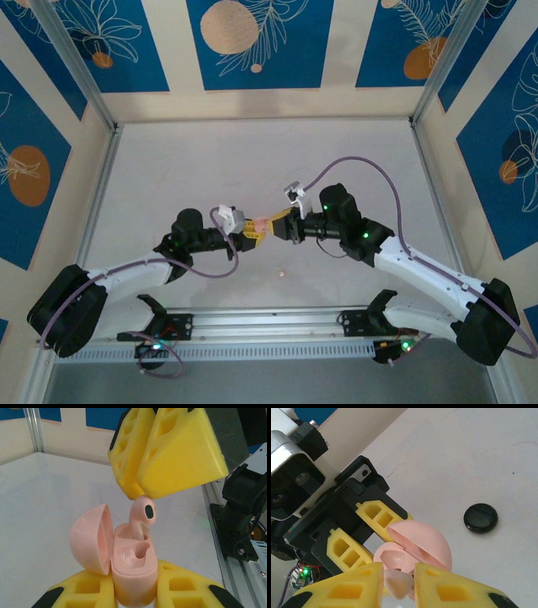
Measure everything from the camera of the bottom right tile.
The distance between the lens and point (x=284, y=479) is 0.103 metres.
Measured from the camera, the round black case at (x=480, y=517) is 0.300 metres away.
The distance between the lens and point (x=418, y=496) is 0.408 metres.
From the viewpoint of this photo, point (x=301, y=569) is 0.441 metres away.
Of point (x=469, y=421) and point (x=367, y=580), the lower depth value goes to point (x=367, y=580).
From the lens, point (x=325, y=487) is about 0.162 metres away.
